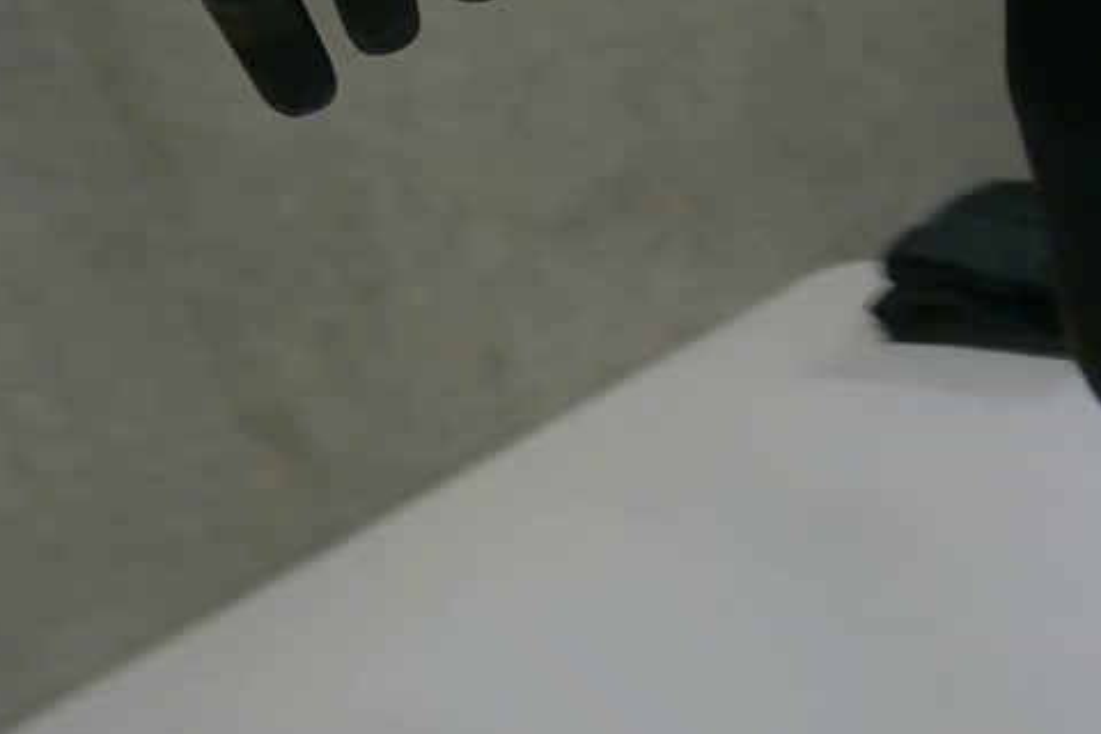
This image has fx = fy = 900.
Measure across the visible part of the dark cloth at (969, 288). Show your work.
Actual span ≈ 11.7 cm
Endpoints: (969, 196), (969, 345)
Span in the image = 345 − 196 = 149 px
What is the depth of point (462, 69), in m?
0.73
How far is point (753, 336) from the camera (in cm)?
85.3
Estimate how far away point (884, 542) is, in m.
0.47
